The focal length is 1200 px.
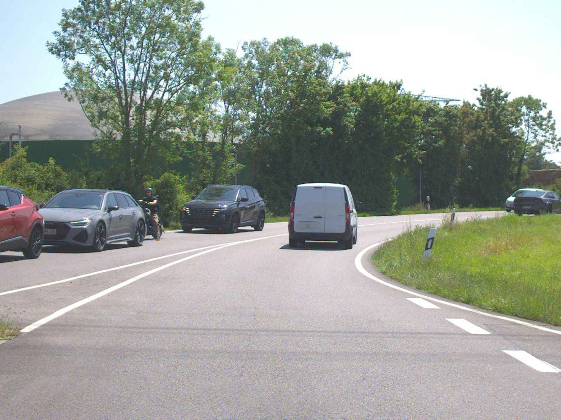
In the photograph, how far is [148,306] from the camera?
51.4ft

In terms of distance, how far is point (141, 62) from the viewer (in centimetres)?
4470

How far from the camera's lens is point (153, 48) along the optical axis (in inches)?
1755

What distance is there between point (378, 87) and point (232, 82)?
1818cm

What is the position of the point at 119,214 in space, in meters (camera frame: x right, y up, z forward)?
(-3.91, -0.09, 29.10)

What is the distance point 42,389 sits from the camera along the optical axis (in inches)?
362

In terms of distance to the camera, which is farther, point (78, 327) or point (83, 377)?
point (78, 327)

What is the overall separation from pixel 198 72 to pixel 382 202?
22.5 m

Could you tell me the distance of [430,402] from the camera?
907 cm

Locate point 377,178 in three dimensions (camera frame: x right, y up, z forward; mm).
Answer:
(5406, 1733, 66769)

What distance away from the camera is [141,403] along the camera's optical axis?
8.84m

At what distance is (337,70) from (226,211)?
25903 mm

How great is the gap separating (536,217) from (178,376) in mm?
48408

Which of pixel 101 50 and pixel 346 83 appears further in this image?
pixel 346 83

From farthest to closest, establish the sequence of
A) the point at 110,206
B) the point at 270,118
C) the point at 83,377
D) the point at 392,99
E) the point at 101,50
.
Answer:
the point at 392,99 > the point at 270,118 > the point at 101,50 > the point at 110,206 > the point at 83,377

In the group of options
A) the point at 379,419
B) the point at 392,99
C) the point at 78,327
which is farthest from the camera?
the point at 392,99

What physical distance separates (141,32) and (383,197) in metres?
23.8

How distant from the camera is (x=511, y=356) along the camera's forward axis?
469 inches

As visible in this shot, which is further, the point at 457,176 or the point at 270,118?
the point at 457,176

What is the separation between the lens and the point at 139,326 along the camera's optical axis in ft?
43.7

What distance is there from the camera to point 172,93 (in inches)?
1850

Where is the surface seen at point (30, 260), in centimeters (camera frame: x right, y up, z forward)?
(-499, -101, 2406)

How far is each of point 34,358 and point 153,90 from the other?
3656cm
